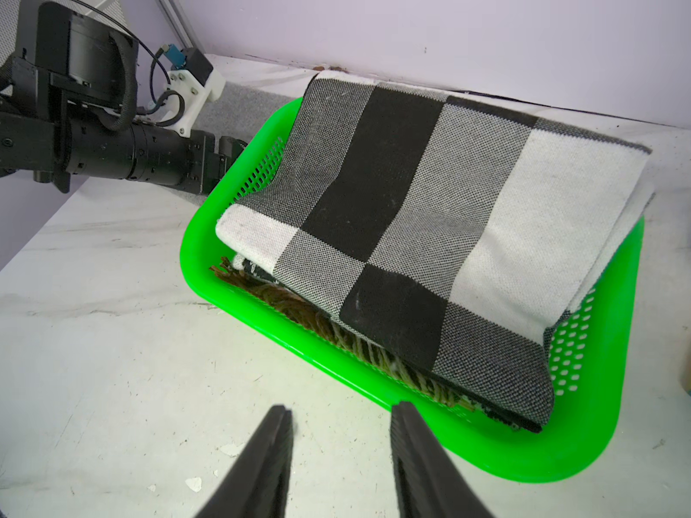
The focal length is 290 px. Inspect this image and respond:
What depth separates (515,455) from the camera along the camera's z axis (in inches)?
7.24

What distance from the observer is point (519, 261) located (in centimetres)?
23.6

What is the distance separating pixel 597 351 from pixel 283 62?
63.4 cm

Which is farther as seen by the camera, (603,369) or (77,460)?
(77,460)

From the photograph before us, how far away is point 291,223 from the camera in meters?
0.29

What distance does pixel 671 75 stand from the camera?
1.139 ft

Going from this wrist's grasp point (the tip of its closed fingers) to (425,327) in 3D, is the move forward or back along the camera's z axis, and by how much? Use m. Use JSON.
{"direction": "forward", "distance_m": 0.134}

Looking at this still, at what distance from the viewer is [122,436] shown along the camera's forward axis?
316 mm

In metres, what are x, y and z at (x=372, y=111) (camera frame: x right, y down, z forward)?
(0.028, -0.147, 0.308)

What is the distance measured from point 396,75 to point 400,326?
42.7 centimetres

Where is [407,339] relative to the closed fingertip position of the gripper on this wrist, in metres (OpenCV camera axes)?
(0.049, 0.008, 0.130)

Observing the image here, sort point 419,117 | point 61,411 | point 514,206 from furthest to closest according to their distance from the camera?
point 61,411 → point 419,117 → point 514,206

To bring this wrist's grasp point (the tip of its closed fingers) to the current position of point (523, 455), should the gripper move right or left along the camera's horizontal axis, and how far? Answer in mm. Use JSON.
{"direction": "right", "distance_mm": 112}

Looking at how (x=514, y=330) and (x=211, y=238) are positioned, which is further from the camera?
(x=211, y=238)

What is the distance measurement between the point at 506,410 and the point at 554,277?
98 mm

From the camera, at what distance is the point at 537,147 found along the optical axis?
23.8 cm

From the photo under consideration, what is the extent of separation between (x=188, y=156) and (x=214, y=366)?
0.23 m

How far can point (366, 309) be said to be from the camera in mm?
242

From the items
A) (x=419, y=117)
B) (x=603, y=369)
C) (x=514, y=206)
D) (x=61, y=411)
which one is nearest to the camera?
(x=603, y=369)

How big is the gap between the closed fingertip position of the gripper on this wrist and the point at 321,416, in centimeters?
22.5

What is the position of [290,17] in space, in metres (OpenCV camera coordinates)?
(-0.094, -0.383, 0.486)

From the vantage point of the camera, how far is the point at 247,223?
292 mm

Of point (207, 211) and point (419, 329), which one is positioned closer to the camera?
point (419, 329)

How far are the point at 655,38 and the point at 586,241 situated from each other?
0.30 metres

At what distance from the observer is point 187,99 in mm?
343

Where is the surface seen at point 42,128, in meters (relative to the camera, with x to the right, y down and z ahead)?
(-0.241, -0.097, 0.223)

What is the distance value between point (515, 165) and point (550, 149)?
0.99 inches
